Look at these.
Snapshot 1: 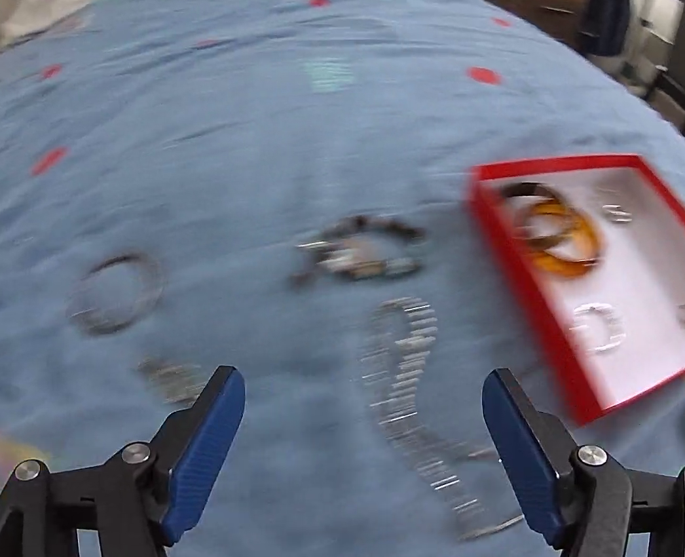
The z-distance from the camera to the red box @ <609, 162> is twelve inches.
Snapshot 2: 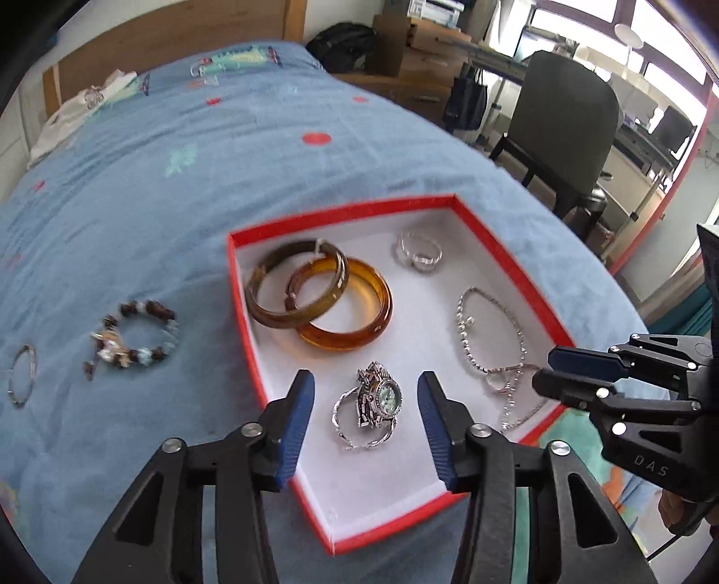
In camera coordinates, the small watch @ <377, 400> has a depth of six inches.
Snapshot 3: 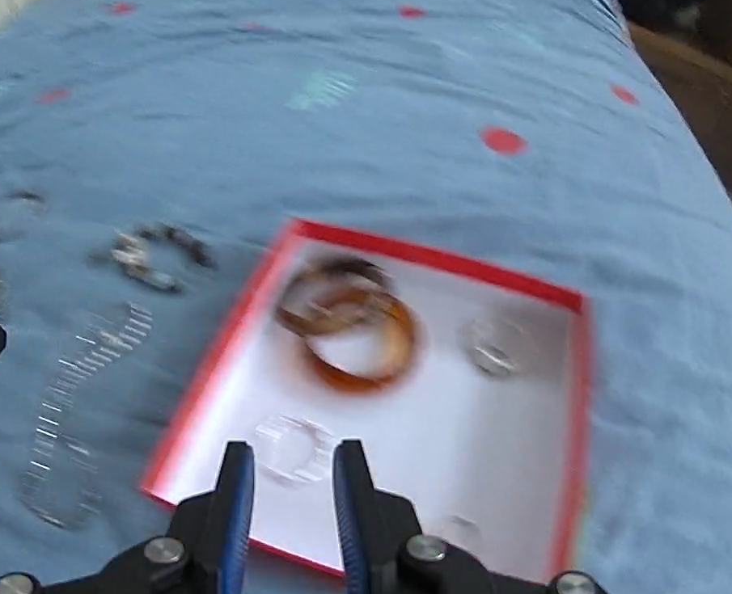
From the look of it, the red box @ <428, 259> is thirteen inches from the camera.
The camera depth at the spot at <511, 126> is twenty inches.
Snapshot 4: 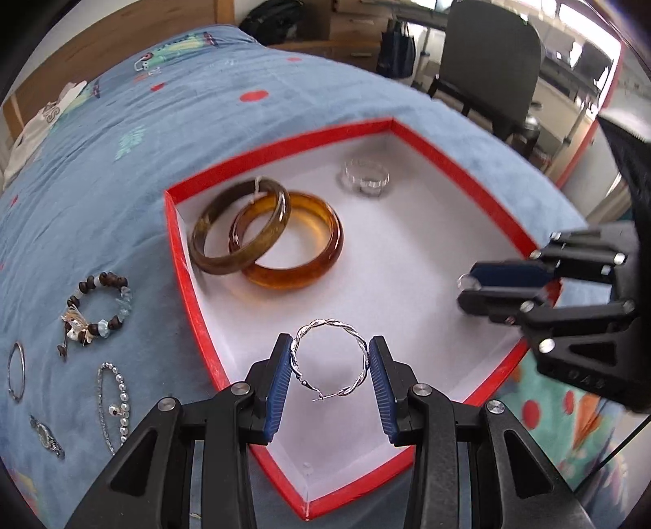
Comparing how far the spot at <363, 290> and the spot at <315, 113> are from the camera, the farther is the spot at <315, 113>.
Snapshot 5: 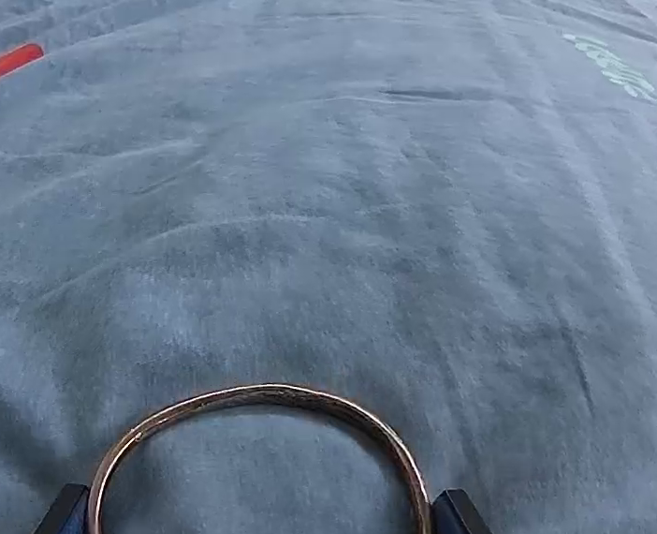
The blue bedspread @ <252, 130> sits eight inches from the camera.
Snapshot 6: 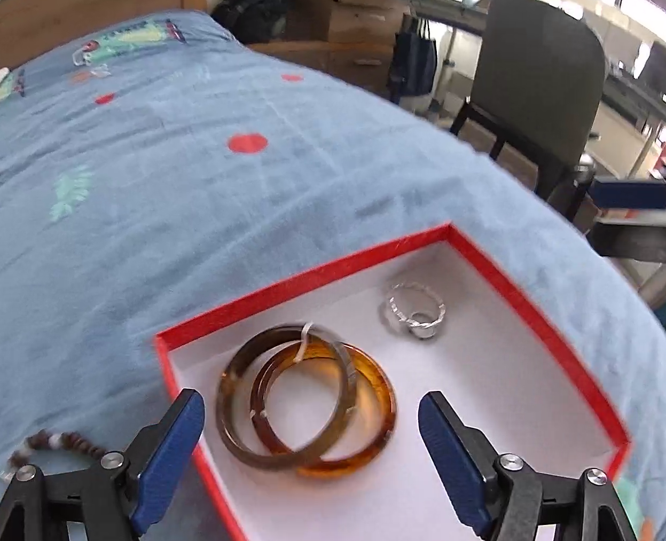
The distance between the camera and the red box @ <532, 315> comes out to seven inches.
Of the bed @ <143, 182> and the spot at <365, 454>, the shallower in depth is the spot at <365, 454>.
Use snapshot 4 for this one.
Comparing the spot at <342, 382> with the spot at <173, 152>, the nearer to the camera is the spot at <342, 382>.
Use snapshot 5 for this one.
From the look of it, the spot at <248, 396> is five inches from the camera.
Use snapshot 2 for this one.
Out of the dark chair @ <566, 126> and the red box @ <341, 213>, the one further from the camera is the dark chair.
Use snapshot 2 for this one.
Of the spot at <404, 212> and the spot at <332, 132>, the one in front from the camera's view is the spot at <404, 212>.
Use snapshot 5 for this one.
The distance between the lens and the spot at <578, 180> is eight inches.
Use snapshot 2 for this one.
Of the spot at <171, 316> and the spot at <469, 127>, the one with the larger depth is the spot at <469, 127>.
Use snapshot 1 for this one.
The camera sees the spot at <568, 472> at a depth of three inches.
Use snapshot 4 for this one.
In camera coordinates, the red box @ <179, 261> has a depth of five inches.
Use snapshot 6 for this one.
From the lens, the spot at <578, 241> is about thirteen inches away.
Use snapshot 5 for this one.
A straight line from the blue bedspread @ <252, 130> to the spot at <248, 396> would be four inches long.
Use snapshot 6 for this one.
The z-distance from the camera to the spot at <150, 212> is ten inches.
